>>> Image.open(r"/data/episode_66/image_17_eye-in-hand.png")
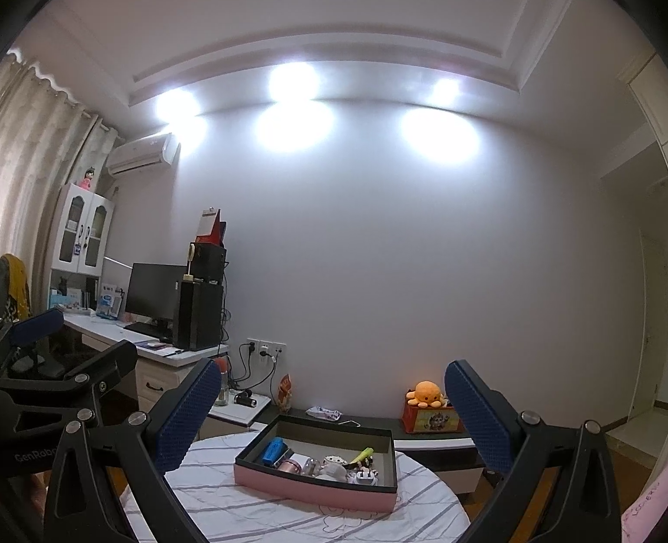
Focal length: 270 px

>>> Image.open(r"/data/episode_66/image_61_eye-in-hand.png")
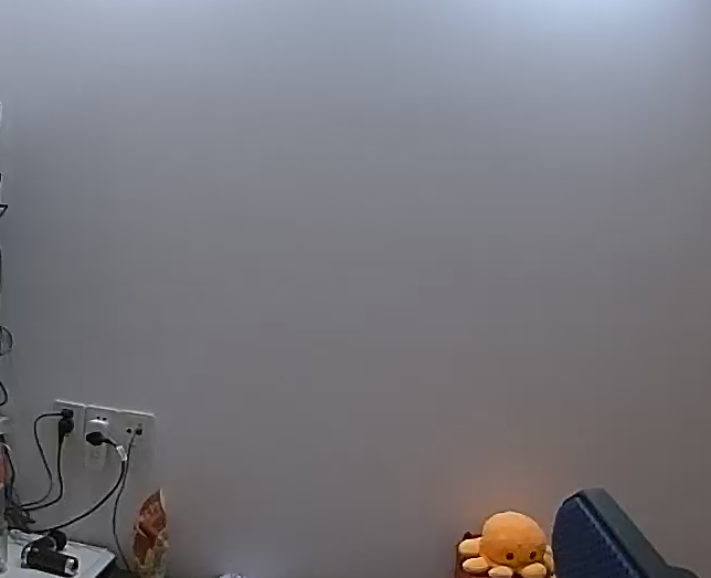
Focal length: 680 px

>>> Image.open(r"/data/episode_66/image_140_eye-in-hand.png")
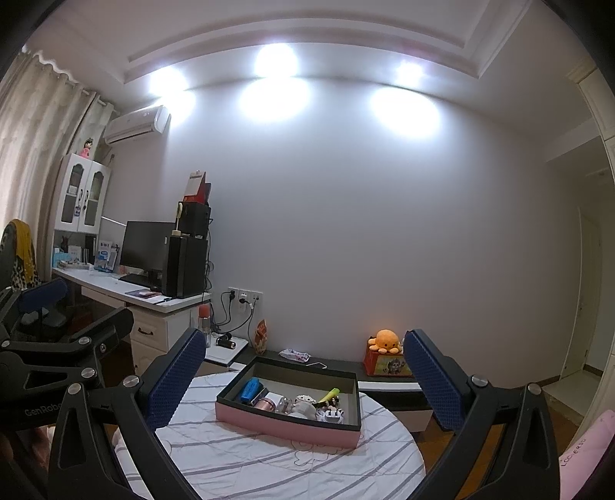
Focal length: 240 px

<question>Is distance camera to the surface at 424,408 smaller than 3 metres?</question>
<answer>yes</answer>
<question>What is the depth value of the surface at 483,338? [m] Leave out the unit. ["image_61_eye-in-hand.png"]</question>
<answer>1.53</answer>
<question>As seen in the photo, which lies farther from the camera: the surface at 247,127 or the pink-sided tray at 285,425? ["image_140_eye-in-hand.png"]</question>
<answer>surface at 247,127</answer>
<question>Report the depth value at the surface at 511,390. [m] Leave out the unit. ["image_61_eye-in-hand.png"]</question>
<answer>1.53</answer>
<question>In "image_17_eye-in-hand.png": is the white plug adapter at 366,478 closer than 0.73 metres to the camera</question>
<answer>yes</answer>
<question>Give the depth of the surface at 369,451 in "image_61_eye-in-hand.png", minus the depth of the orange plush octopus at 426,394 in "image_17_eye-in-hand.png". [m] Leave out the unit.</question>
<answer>0.29</answer>
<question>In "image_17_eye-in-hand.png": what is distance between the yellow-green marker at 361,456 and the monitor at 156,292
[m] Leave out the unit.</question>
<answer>1.58</answer>
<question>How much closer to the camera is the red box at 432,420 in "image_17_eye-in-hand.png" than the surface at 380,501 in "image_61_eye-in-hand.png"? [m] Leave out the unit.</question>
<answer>0.32</answer>
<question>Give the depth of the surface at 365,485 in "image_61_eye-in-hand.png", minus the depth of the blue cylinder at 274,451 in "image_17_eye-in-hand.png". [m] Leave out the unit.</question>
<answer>1.07</answer>
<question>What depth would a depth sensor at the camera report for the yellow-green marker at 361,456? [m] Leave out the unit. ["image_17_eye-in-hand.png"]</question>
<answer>0.45</answer>
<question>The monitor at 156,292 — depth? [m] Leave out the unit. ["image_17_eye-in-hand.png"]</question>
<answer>1.45</answer>
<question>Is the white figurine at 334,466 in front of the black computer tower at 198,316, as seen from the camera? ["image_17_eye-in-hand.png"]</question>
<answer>yes</answer>
